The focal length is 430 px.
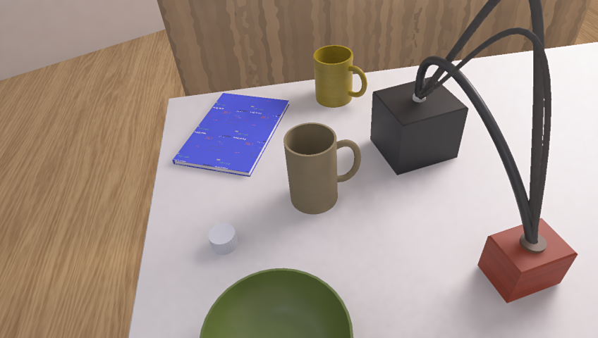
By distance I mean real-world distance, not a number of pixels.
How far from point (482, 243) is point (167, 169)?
497 millimetres

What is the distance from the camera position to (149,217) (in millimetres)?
649

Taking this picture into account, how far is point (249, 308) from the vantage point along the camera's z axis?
510 millimetres

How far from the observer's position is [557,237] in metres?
0.495

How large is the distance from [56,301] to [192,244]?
111.1 centimetres

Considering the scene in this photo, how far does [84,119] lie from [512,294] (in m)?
2.206

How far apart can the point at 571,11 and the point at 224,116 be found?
92.4cm

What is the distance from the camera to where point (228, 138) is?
2.488ft

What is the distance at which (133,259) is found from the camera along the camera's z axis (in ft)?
5.055

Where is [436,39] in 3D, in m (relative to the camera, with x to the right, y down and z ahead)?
(0.347, -0.330, 1.098)

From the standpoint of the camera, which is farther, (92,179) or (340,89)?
(92,179)

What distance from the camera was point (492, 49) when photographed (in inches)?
44.89

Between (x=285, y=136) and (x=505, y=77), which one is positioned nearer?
(x=285, y=136)

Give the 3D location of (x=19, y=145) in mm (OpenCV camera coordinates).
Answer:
(-1345, -114, 2086)

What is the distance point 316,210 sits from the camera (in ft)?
2.046

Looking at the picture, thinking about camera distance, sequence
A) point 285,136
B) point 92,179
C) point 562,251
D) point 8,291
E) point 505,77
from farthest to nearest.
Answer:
point 92,179
point 8,291
point 505,77
point 285,136
point 562,251

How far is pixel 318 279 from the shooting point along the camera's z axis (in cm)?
49.5
